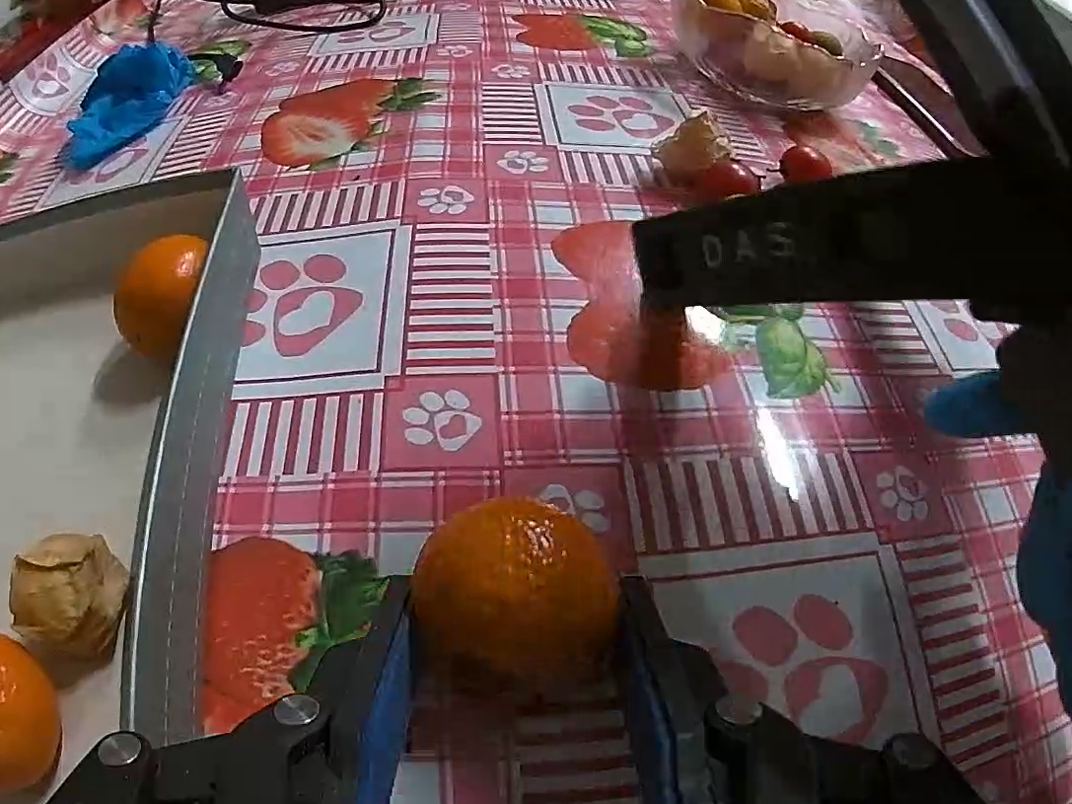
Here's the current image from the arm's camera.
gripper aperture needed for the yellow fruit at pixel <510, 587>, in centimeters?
It measures about 3.5 cm.
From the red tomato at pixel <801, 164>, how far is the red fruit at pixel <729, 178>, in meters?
Roughly 0.047 m in a straight line.
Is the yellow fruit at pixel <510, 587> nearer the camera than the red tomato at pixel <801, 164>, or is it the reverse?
The yellow fruit, by the look of it.
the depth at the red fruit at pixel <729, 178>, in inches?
7.5 in from the camera.
